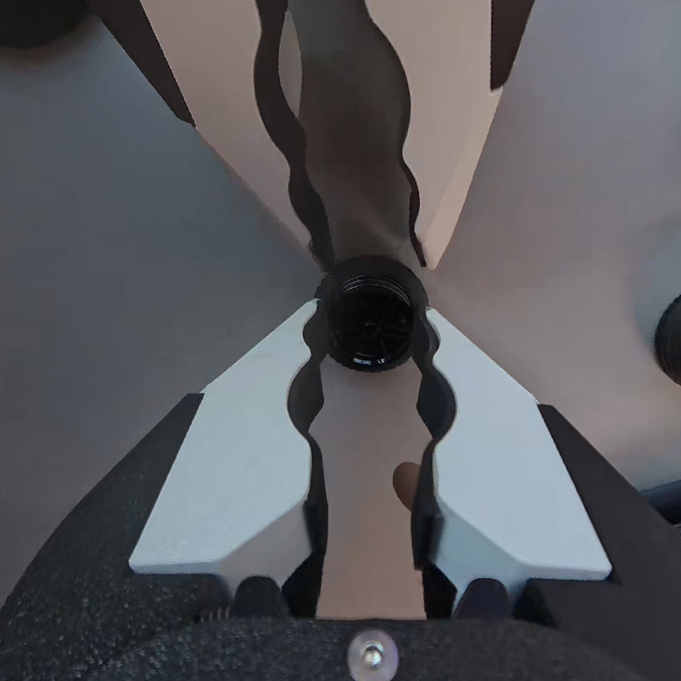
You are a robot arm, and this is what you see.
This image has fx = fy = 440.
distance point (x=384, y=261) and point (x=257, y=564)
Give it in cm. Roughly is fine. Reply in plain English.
About 11 cm, straight-line.
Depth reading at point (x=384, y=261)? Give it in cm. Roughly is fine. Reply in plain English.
Its depth is about 16 cm.
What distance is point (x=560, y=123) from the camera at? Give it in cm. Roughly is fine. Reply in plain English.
It's 15 cm away.
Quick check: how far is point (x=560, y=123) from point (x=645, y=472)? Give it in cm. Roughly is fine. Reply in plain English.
Looks like 14 cm.
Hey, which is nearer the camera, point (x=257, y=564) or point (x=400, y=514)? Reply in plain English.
point (x=257, y=564)
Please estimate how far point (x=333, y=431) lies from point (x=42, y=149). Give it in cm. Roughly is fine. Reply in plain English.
Straight line: 15 cm.
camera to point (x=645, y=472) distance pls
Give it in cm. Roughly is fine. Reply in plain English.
Roughly 17 cm.
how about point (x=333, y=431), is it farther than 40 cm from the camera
no
